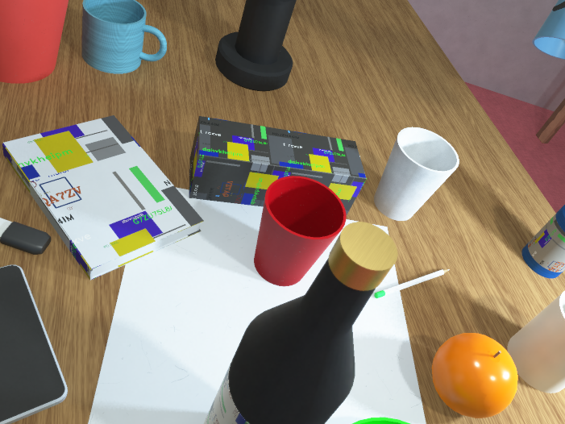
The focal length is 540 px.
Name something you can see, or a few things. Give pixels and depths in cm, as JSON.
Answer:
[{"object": "pencil", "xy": [409, 283], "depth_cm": 65.8}, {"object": "plug", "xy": [19, 236], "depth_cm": 54.3}, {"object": "cup", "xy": [302, 217], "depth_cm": 61.8}, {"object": "box", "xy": [266, 158], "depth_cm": 63.7}]

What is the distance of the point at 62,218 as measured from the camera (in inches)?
22.25

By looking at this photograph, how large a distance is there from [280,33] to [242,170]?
0.954ft

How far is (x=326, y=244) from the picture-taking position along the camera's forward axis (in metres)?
0.552

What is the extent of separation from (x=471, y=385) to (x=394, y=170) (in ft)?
0.933

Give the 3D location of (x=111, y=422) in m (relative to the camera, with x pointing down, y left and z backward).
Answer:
(0.180, 0.146, -0.462)

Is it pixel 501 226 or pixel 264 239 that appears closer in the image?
pixel 264 239

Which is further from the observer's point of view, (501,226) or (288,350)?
(501,226)

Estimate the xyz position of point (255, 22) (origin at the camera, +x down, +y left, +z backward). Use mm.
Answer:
(-283, 41, -798)

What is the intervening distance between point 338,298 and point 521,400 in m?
0.437

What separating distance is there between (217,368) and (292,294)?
0.126m

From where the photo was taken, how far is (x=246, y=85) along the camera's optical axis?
0.843 metres

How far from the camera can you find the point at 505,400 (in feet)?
1.704

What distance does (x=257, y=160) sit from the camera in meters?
0.630

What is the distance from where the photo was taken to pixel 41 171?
1.965ft

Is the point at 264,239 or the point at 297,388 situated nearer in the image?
the point at 297,388

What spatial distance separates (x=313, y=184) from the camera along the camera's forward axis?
0.590 m

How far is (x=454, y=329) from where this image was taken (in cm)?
63.8
